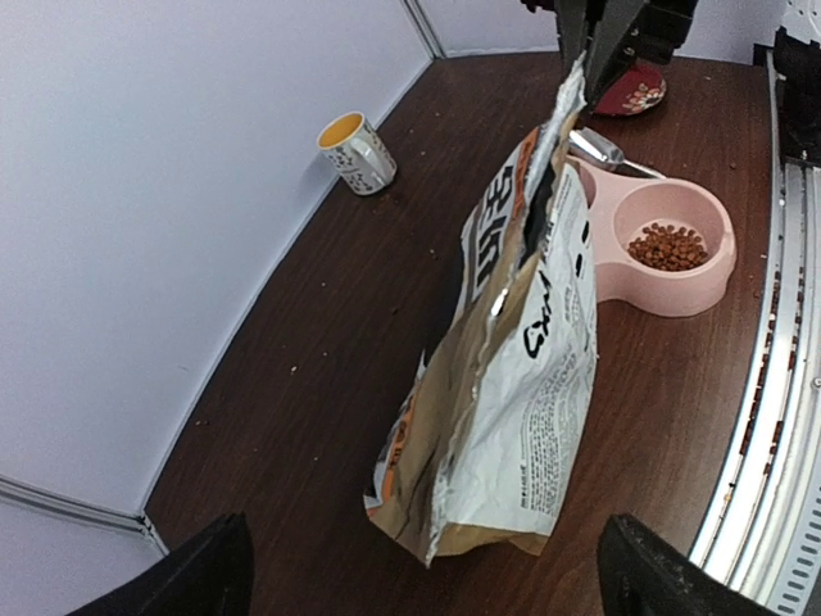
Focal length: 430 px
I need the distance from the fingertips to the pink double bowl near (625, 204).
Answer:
0.446 metres
